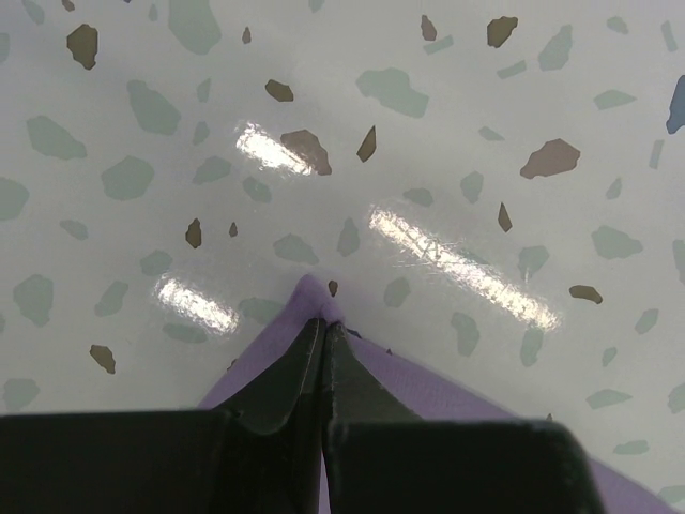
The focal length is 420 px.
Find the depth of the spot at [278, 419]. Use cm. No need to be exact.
7 cm.
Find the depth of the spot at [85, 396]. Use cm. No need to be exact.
16 cm.
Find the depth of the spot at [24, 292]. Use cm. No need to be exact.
15 cm.
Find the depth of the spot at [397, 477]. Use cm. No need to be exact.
3 cm.
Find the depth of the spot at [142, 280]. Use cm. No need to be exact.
15 cm.
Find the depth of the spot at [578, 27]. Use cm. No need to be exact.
15 cm.
